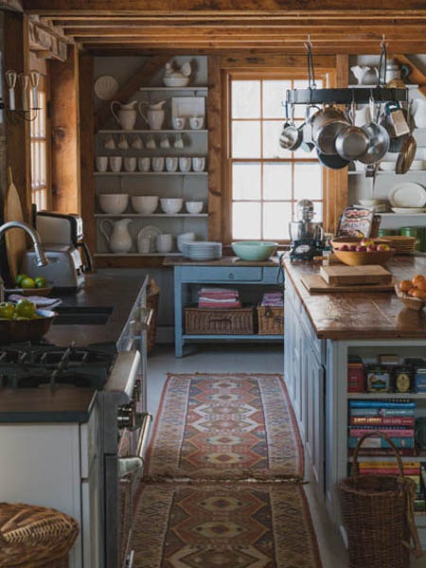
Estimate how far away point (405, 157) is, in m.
6.32
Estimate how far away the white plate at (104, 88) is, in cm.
842.2
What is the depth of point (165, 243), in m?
8.51
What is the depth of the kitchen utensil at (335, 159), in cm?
645.3
